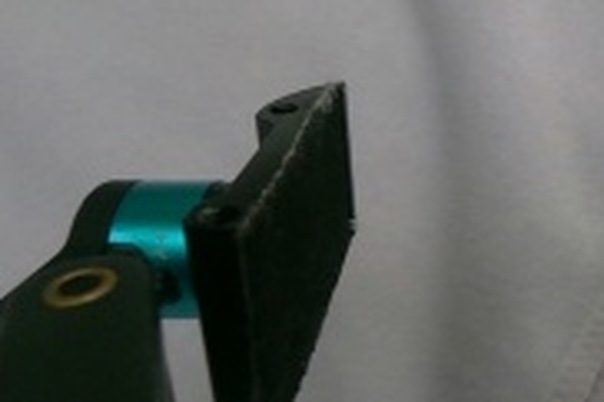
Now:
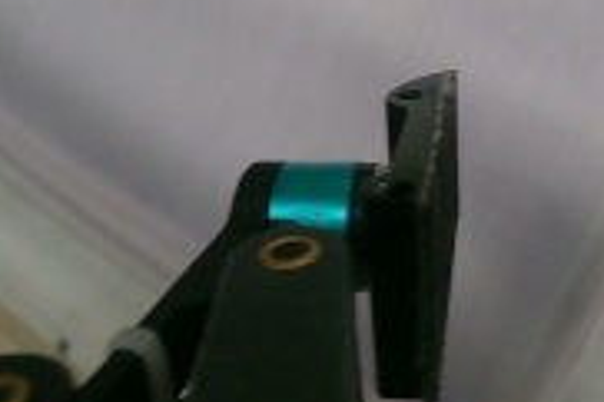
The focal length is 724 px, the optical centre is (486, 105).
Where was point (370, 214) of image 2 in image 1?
on the gripper
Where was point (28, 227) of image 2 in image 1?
out of view
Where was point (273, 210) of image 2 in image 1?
on the gripper
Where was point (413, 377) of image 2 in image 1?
on the gripper
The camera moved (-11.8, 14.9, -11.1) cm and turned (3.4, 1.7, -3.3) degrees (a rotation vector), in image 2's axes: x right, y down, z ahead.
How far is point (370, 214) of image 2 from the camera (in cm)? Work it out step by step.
Same point in image 1: it moves with the camera, so can't triangulate
Depth: about 7.3 cm
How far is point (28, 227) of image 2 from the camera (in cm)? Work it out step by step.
Same point in image 1: out of view, so can't triangulate
Depth: about 16.6 cm
